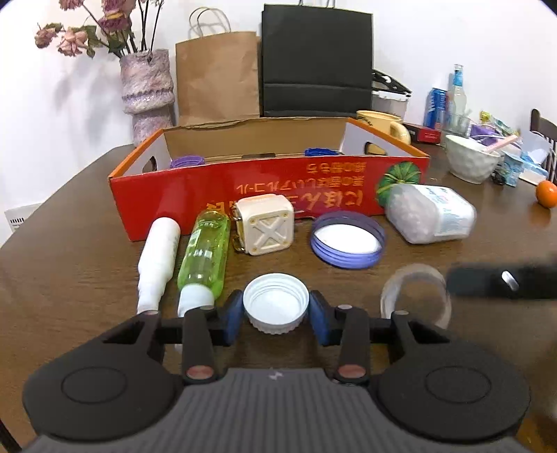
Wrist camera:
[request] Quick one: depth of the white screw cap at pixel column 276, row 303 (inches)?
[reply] ~5.7 in
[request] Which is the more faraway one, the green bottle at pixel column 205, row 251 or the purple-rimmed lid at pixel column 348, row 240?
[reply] The purple-rimmed lid
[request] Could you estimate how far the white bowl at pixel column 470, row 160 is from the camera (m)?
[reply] ~0.347 m
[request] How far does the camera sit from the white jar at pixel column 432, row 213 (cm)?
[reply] ~20.4 cm
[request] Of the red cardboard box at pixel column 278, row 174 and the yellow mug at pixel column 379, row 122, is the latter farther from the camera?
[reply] Yes
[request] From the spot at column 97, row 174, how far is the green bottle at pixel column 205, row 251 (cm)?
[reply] ~41.0 cm
